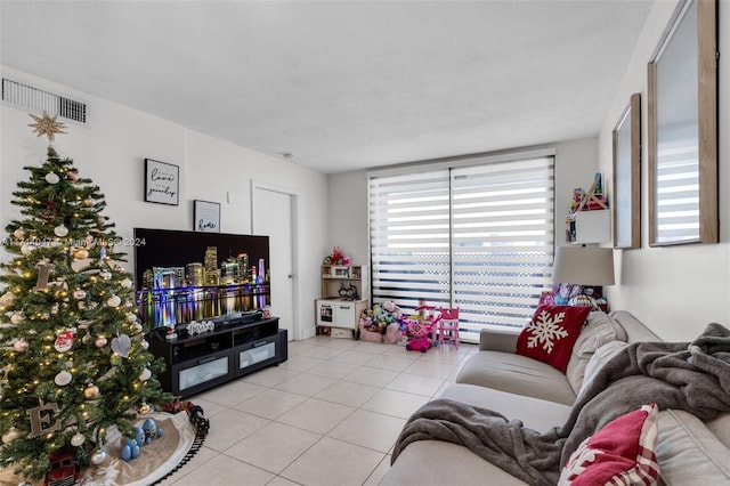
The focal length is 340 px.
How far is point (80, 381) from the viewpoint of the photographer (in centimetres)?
200

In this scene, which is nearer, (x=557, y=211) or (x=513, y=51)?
(x=513, y=51)

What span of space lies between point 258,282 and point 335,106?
82.2 inches

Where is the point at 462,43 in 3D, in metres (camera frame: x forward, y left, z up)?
(2.12, -0.60, 1.23)

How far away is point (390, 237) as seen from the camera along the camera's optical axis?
520cm

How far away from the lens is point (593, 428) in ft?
3.78

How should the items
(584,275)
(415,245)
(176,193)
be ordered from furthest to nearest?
(415,245)
(176,193)
(584,275)

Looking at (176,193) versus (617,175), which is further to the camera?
(176,193)

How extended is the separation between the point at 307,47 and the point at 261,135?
176 cm

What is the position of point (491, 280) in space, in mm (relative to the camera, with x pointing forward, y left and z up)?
(4484, -1641, -483)

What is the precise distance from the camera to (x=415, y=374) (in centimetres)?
351

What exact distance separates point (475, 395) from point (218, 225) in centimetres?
311

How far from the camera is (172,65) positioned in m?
2.33

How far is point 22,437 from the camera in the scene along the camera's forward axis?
1.83 metres

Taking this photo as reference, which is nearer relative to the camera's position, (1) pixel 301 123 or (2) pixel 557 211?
(1) pixel 301 123

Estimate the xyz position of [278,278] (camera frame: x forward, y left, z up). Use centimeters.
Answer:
(476, 119, -50)

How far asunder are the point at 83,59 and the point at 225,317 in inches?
92.1

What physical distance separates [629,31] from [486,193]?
2.56m

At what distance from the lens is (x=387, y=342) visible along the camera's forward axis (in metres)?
4.75

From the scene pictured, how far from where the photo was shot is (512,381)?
2.09 metres

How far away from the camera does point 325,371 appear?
364cm

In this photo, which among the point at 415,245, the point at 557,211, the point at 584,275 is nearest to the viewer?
the point at 584,275

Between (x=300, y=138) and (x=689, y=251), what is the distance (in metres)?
3.40
